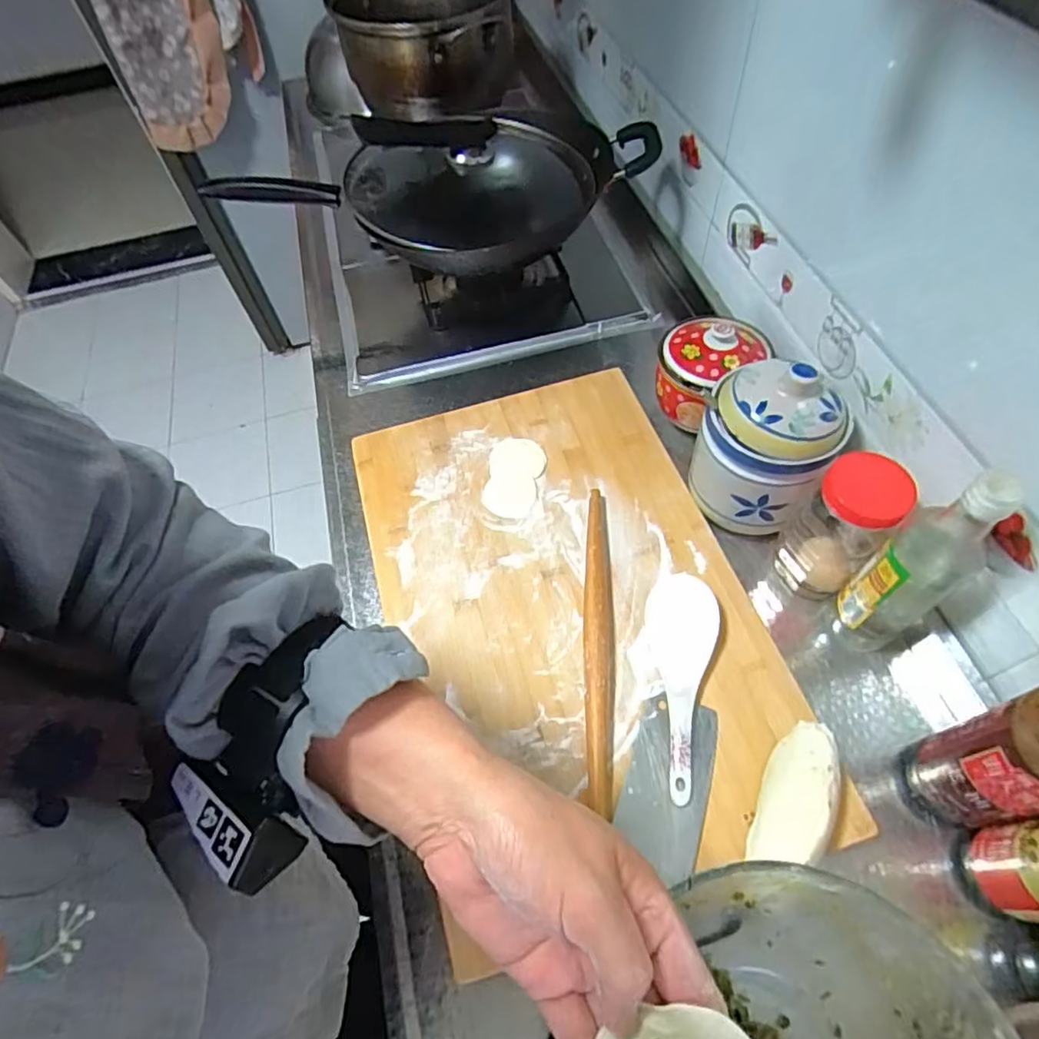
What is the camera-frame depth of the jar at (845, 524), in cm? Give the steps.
Edge pixels: (898, 462), (785, 584)
Real size across the view ≈ 15.9 cm
Apparent size = √((898 - 785)² + (584 - 462)²) = 166 px
Focal length ≈ 600 px
Depth = focal length × real size / apparent size = 600 × 15.9 / 166 = 57.5 cm
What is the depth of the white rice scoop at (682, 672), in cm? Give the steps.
Edge pixels: (682, 572), (682, 808)
Real size across the view ≈ 21.6 cm
Apparent size = 808 - 572 = 236 px
Depth = focal length × real size / apparent size = 600 × 21.6 / 236 = 54.9 cm
